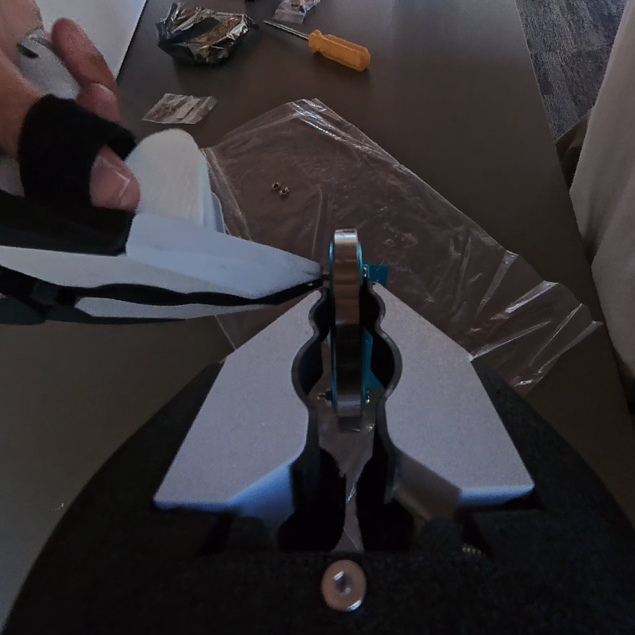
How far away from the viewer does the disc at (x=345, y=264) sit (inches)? 5.4 inches
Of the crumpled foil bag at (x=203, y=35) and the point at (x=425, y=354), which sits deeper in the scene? the crumpled foil bag at (x=203, y=35)
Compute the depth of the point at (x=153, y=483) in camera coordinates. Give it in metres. 0.069 metres
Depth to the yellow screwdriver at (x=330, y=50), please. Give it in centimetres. 35.1 centimetres
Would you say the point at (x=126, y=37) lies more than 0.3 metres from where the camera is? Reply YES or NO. YES
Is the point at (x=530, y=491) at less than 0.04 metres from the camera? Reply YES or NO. NO
